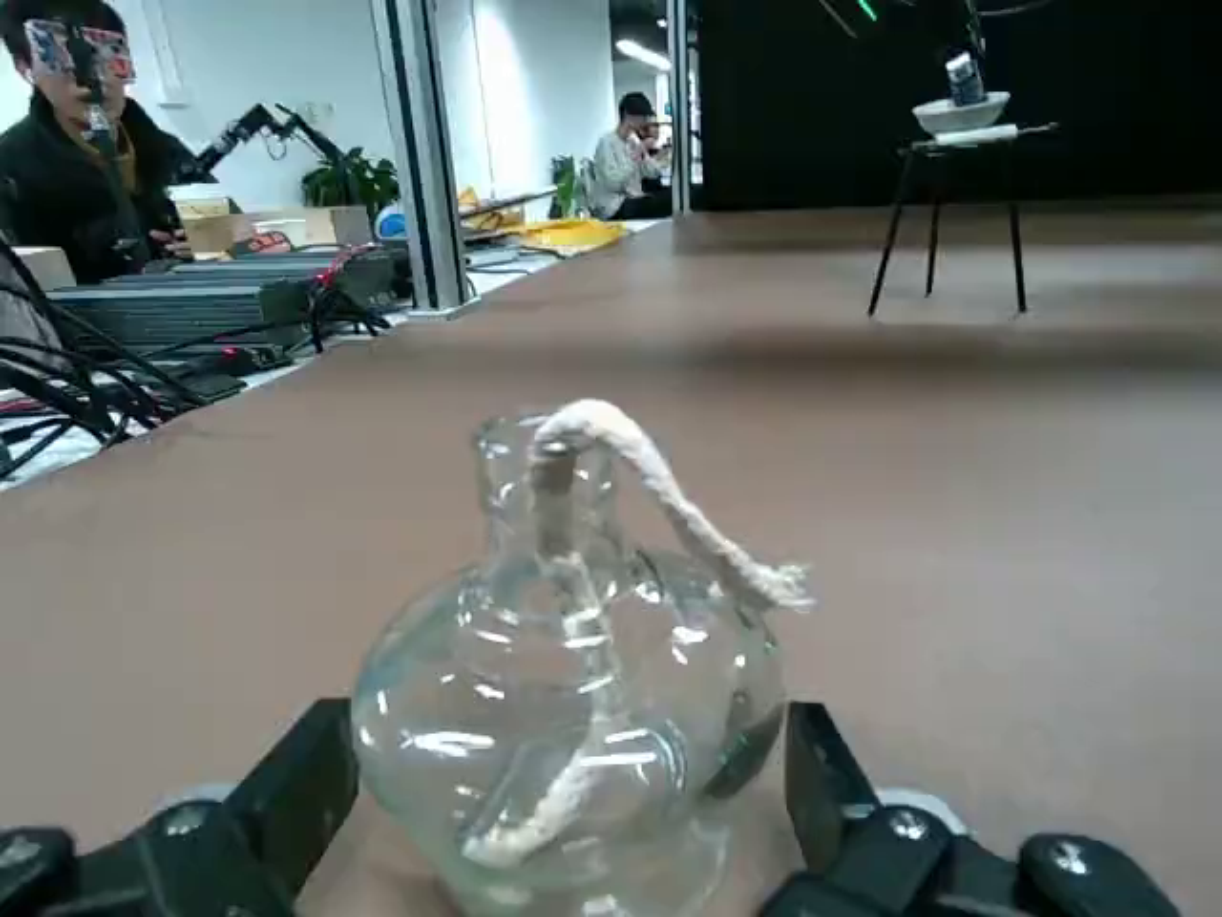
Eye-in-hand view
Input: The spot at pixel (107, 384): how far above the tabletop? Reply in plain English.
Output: Its height is 2.6 cm.
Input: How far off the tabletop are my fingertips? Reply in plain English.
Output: I'd estimate 2.5 cm.
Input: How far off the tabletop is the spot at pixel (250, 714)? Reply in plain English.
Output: It's 0.0 cm up.
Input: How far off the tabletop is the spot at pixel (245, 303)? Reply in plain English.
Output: It's 4.3 cm up.
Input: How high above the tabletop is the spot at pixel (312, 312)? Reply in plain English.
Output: It's 2.8 cm up.
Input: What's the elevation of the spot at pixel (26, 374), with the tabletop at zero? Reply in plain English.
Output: Its height is 4.0 cm.
